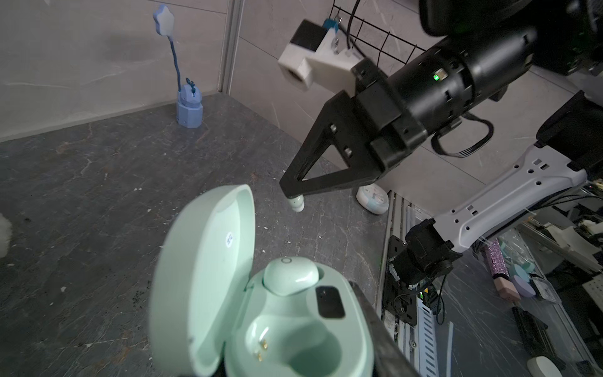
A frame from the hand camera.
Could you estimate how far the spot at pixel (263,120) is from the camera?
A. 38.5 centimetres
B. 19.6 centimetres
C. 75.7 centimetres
C

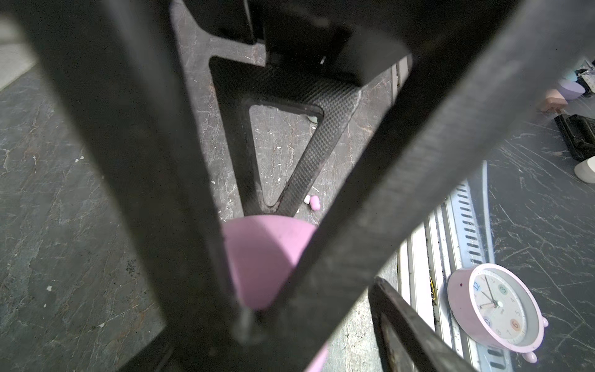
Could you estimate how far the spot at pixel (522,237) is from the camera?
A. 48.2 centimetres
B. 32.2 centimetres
B

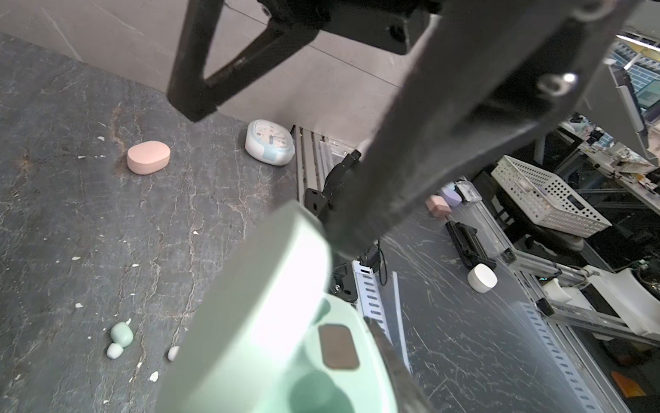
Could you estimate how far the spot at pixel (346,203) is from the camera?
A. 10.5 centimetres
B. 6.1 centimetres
B

